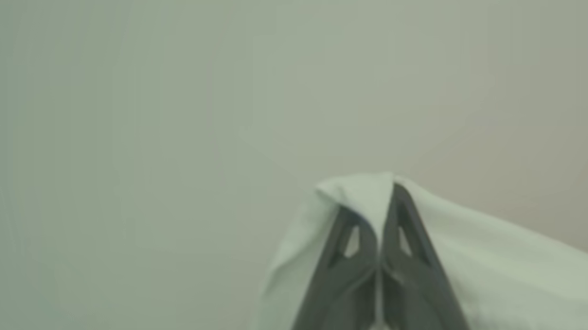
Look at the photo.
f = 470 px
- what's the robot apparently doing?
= Holding up a white cloth
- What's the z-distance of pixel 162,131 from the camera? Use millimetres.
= 231
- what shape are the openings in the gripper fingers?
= They look roughly triangular.
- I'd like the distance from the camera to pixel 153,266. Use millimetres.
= 241
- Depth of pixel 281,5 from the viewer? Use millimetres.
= 227
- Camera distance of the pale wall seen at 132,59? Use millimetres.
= 225
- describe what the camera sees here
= A dark gripper at the bottom of the frame pinches a piece of white cloth against a plain, pale grey-green background.
